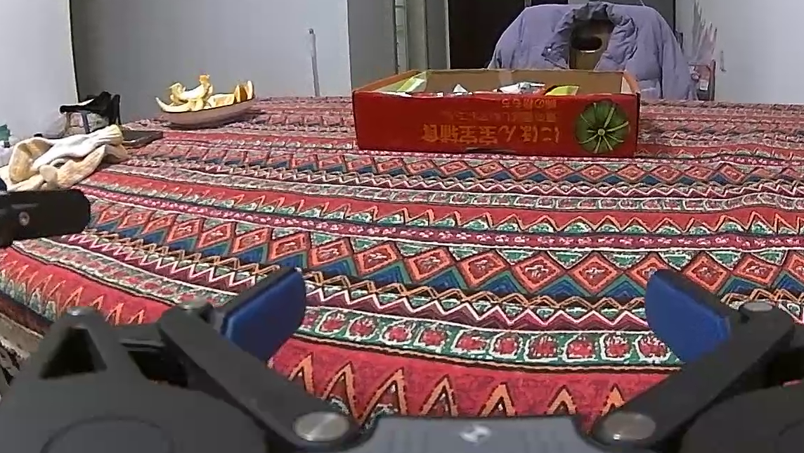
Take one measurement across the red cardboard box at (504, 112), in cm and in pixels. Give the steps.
True size ≈ 32.2 cm
Endpoints: (352, 111), (638, 114)
Apparent size = √((638 − 352)² + (114 − 111)²) = 286 px
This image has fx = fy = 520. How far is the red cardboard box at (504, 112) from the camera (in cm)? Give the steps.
Distance = focal length × true size ÷ apparent size = 520 × 32.2 ÷ 286 = 58.5 cm
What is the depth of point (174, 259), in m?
0.327
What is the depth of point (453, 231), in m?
0.381
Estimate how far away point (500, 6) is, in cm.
499.8
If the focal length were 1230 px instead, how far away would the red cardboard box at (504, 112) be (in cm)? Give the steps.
Distance = focal length × true size ÷ apparent size = 1230 × 32.2 ÷ 286 = 138.5 cm
